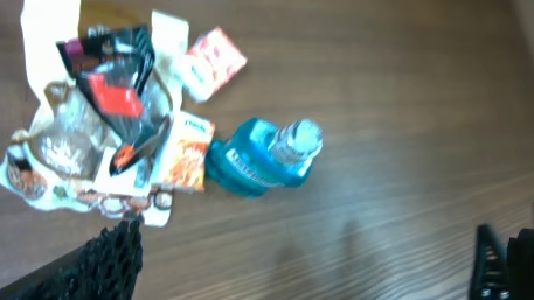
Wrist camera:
- How far in front of the tool tip does the crinkled packet near (x=48, y=169) sit along the approach axis, ignoring sideways offset? I need it in millimetres. Roughly is fine. Digits only.
= 196
- Relative to my fingertips, how far to the side is the crinkled packet near (x=48, y=169)? I need it in millimetres. Roughly is fine. Digits only. Use signs: + is right.
= -234
